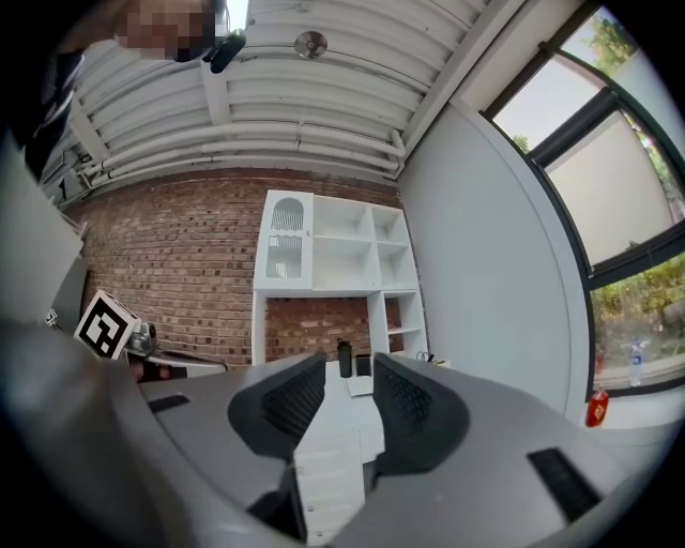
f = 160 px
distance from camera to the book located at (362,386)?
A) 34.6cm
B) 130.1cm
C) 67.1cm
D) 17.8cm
C
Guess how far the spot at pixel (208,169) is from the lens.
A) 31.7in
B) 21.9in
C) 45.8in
C
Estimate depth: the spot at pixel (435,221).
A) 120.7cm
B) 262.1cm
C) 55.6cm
A
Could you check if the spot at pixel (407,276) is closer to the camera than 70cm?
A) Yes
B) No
B
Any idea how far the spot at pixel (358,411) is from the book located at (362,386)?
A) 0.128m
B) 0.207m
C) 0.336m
B
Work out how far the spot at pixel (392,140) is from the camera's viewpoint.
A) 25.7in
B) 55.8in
B
